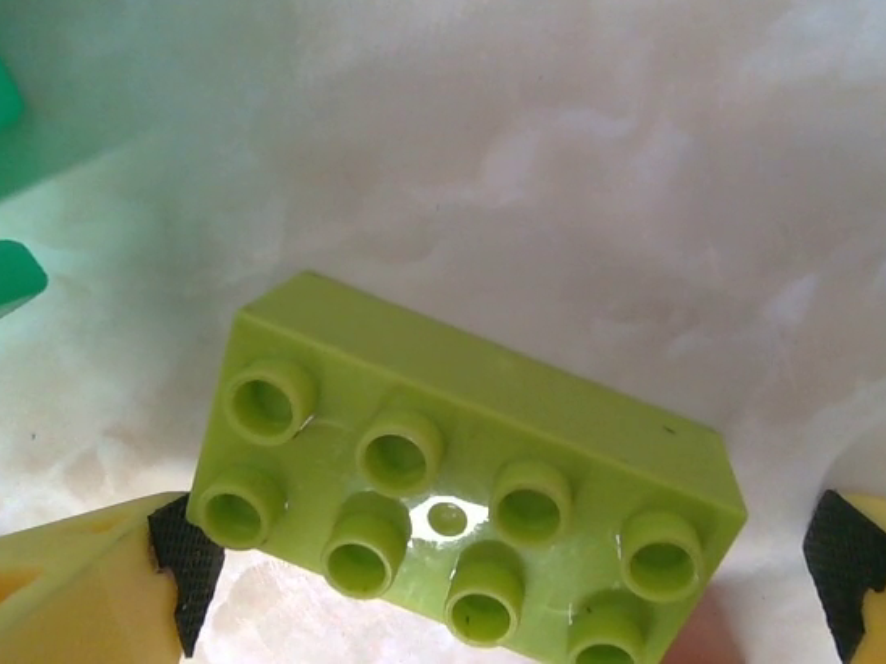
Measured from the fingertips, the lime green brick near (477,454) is 2.5 centimeters away.
